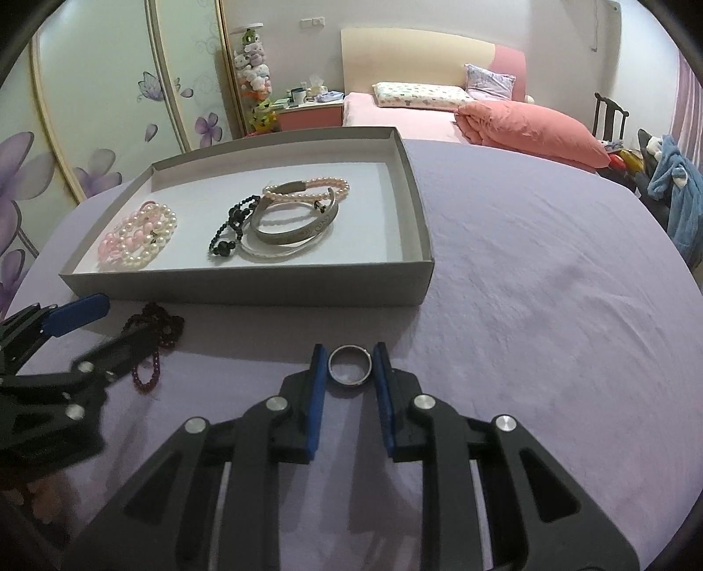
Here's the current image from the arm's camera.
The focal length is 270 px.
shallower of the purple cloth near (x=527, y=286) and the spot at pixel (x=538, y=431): the spot at pixel (x=538, y=431)
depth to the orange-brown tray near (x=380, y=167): not in frame
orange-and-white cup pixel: no orange-and-white cup in view
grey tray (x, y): (x=246, y=290)
